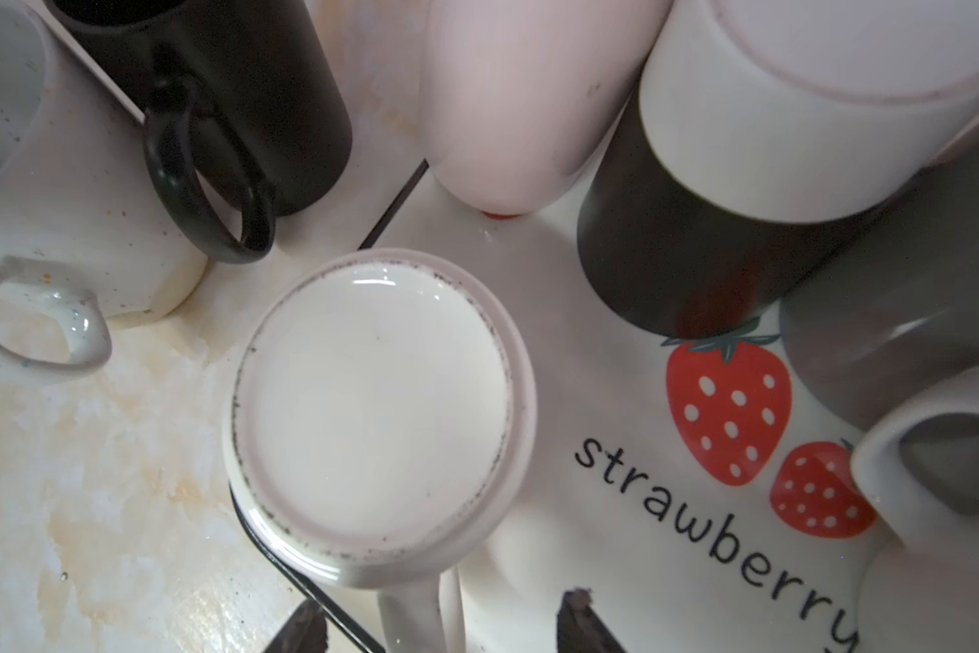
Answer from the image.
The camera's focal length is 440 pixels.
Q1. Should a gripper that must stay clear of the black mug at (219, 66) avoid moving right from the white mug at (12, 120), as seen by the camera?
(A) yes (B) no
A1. (A)

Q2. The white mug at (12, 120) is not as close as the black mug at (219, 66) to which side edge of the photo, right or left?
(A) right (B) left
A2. (A)

